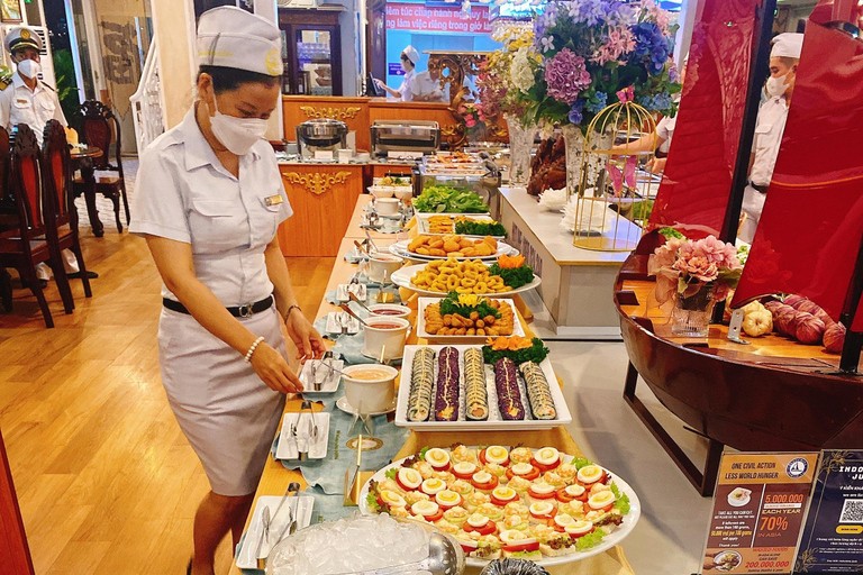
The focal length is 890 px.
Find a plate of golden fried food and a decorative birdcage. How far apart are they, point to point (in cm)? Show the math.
Plate of golden fried food: at (456, 279), depth ~ 255.6 cm
Decorative birdcage: at (615, 179), depth ~ 253.3 cm
Difference across the image ~ 53.5 cm
Depth difference = 255.6 - 253.3 = 2.3 cm
Distance = sqrt(difference across the image**2 + depth difference**2) = sqrt(53.5**2 + 2.3**2) = 53.5 cm
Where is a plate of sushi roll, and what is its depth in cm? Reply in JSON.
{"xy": [481, 386], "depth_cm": 187.2}
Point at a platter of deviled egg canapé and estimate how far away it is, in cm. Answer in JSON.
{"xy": [508, 501], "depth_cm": 156.1}
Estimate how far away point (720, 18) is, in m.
1.712
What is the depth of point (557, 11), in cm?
261.9
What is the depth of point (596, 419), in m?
2.005
